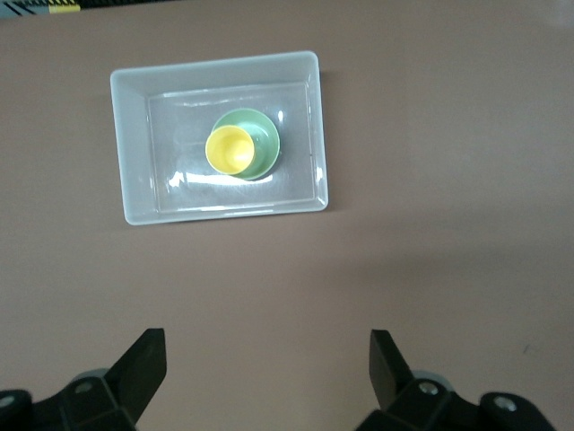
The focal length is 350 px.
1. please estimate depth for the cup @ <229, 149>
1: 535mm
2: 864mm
1
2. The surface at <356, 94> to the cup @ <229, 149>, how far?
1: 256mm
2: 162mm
1
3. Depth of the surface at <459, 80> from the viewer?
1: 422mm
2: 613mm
2
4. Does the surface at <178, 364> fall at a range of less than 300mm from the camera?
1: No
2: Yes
1
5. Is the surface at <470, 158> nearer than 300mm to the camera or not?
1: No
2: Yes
1
